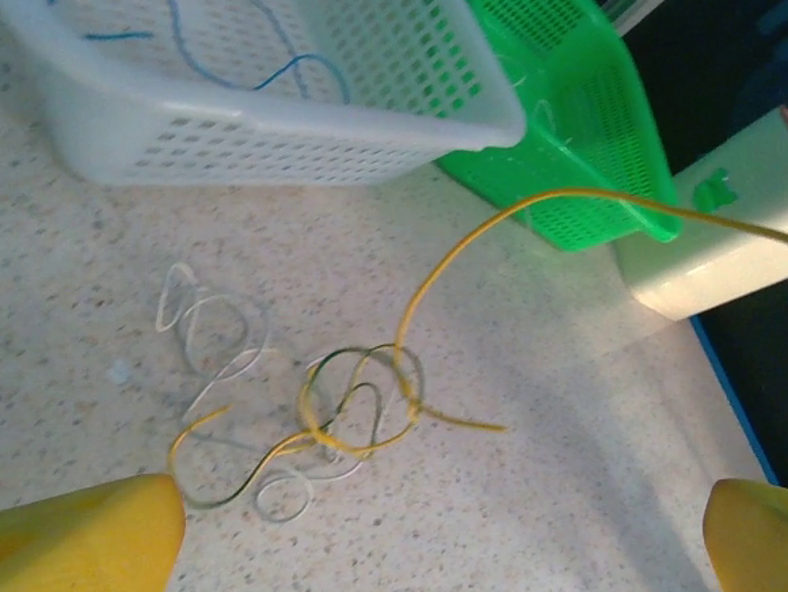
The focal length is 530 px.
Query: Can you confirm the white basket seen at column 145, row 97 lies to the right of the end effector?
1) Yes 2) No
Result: 2
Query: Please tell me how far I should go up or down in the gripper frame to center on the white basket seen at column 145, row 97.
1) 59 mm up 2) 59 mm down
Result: 1
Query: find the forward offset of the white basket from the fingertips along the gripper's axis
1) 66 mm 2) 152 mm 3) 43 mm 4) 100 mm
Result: 4
